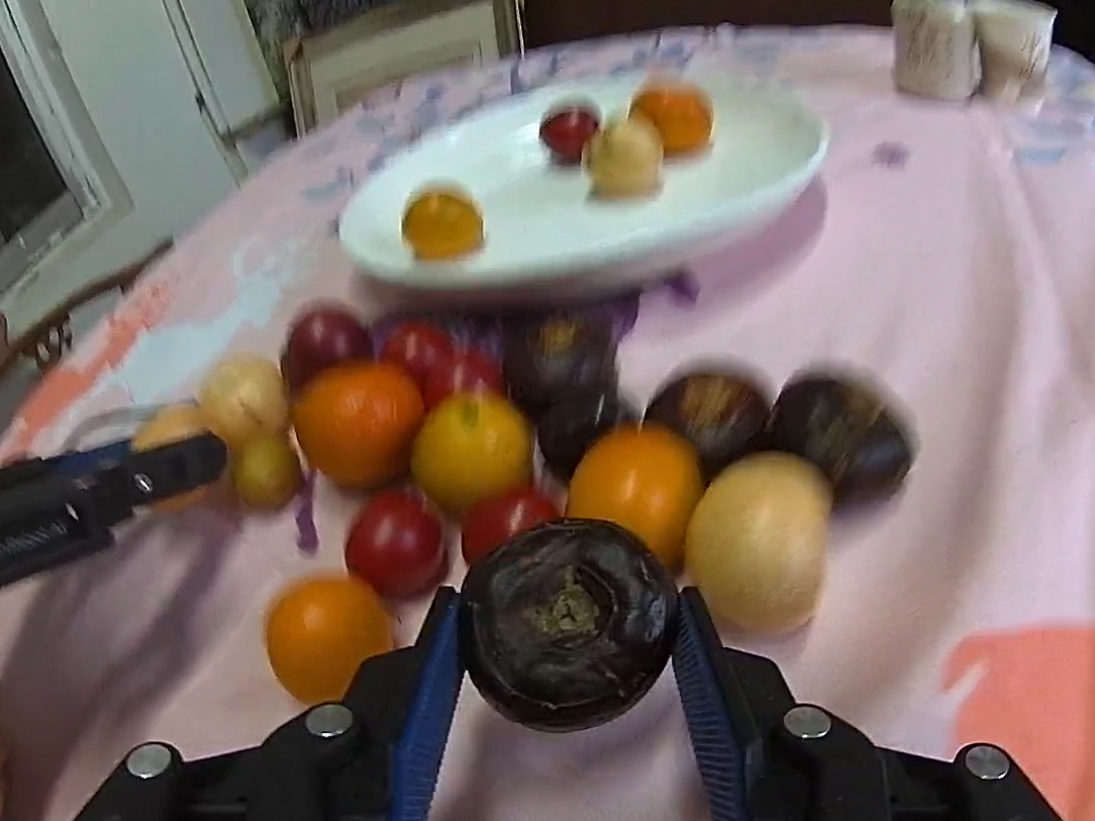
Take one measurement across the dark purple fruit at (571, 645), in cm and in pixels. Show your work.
True size: about 4.1 cm
Edges: (571, 518), (571, 731)
Size in the image = 731 - 518 = 213 px
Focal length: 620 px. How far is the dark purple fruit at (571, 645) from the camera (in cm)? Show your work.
Depth = focal length * true size / size in the image = 620 * 4.1 / 213 = 11.9 cm
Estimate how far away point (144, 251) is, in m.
1.100
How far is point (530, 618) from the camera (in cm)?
11.3
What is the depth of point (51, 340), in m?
0.838
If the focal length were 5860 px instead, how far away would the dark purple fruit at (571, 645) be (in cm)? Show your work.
Depth = focal length * true size / size in the image = 5860 * 4.1 / 213 = 112.8 cm
